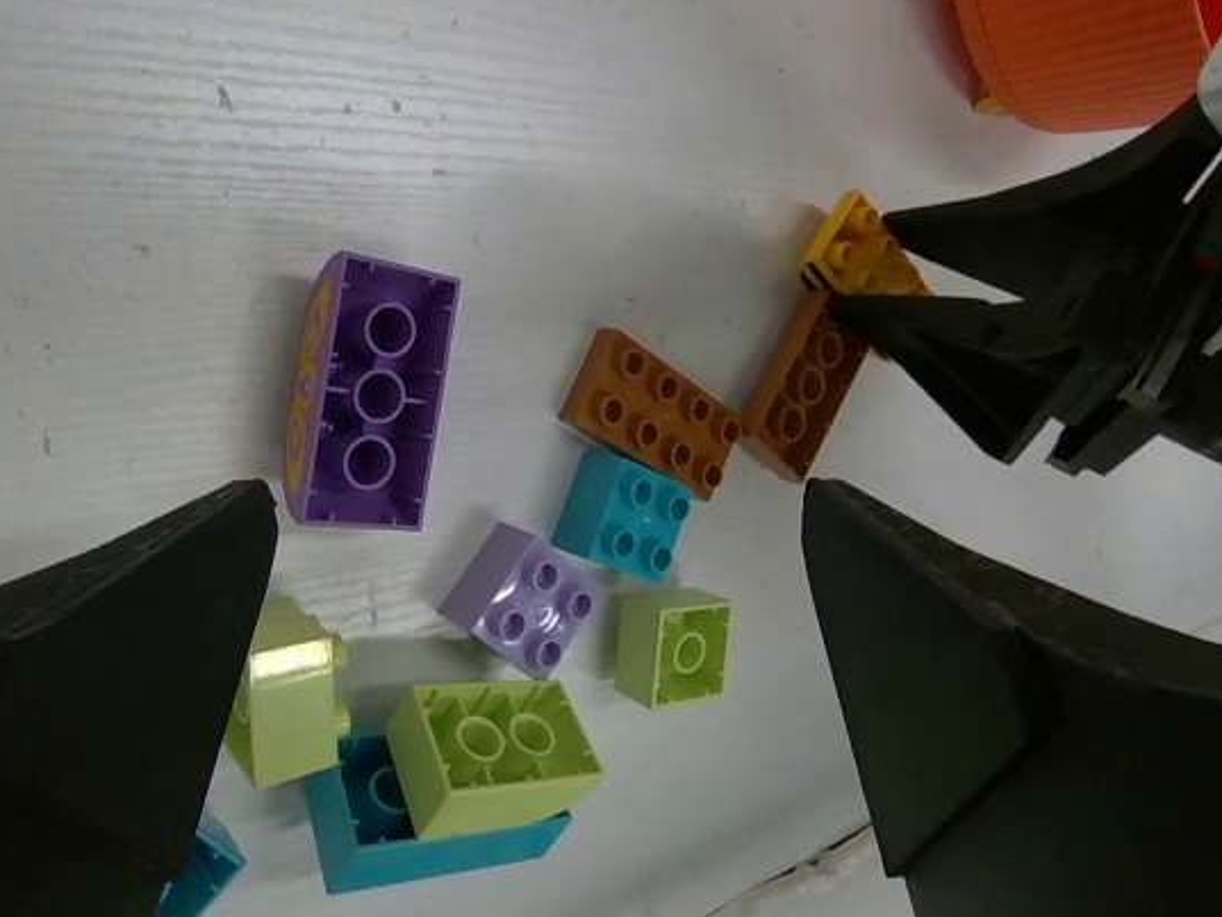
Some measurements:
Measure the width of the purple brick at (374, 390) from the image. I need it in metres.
Approx. 0.035m
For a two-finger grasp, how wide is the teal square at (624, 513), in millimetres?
Approx. 37mm
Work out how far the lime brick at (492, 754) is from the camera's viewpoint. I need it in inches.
Approx. 8.8in
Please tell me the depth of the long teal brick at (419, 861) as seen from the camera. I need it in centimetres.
Approx. 21.8cm
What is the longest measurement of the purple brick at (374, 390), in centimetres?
Approx. 6.4cm
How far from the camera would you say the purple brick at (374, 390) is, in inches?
Approx. 8.6in
